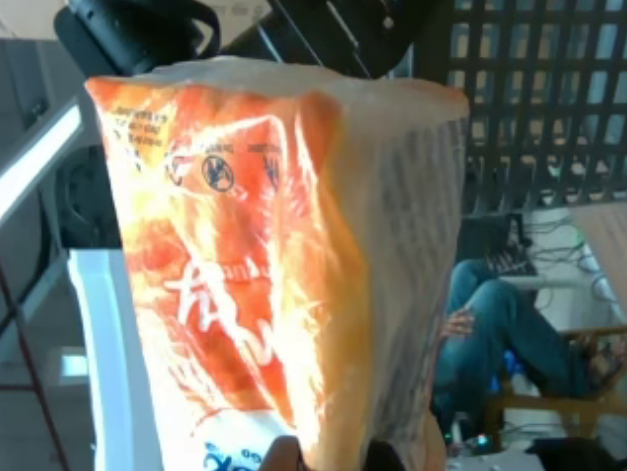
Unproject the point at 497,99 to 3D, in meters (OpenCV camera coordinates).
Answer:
(0.143, -0.105, 0.490)

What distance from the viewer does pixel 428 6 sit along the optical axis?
34.6cm

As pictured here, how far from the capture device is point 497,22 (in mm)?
460

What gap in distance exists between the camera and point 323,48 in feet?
1.105

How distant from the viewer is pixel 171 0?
0.384m

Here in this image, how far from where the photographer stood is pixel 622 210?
2.290 feet

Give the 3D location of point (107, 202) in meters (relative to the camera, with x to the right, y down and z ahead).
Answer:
(-0.120, -0.019, 0.384)

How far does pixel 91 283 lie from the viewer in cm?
40.2

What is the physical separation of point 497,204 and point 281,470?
49.2 centimetres

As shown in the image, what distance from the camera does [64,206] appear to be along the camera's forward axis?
392 millimetres

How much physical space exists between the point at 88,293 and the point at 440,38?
0.979 feet

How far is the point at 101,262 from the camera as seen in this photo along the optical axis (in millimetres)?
395

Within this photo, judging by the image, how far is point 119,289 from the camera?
401 mm

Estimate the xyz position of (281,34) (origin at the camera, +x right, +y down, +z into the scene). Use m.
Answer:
(-0.016, -0.106, 0.342)
